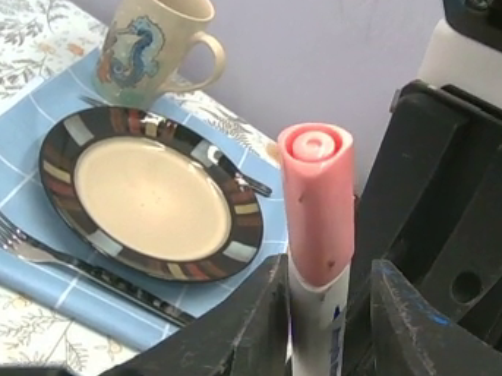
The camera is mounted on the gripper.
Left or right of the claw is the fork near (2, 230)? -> left
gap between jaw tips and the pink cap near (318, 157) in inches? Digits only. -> 2.2
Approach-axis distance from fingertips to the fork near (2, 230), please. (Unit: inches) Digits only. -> 7.2
